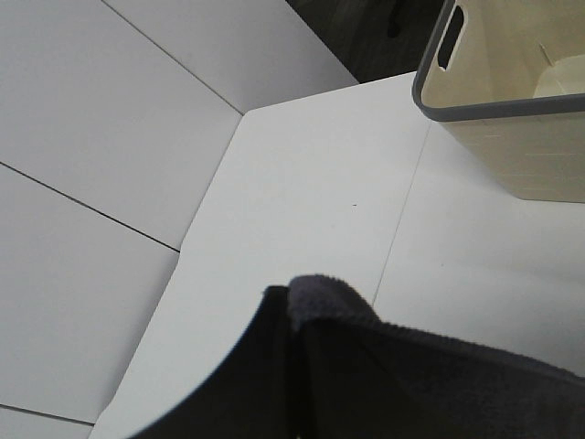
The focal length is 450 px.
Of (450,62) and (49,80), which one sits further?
(49,80)

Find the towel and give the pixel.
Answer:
[402, 375]

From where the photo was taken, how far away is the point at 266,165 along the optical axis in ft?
3.351

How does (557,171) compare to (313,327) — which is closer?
(313,327)

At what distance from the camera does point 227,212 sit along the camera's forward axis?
1042mm

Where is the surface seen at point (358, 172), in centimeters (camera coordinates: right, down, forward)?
(12.0, -4.8, 79.6)

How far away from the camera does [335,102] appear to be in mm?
947

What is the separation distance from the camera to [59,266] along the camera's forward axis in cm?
94.2

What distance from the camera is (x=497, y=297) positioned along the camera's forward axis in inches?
20.86

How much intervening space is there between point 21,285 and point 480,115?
0.885 meters

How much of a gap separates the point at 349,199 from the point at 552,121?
0.419m

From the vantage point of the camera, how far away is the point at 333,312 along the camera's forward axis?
3.93 inches

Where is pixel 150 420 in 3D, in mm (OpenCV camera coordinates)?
(-267, 420, 868)

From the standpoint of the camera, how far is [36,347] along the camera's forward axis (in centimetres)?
90.8

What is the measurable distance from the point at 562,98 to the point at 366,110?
522 millimetres

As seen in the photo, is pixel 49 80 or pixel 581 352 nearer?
pixel 581 352

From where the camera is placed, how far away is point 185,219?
3.695ft

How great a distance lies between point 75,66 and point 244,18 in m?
0.492
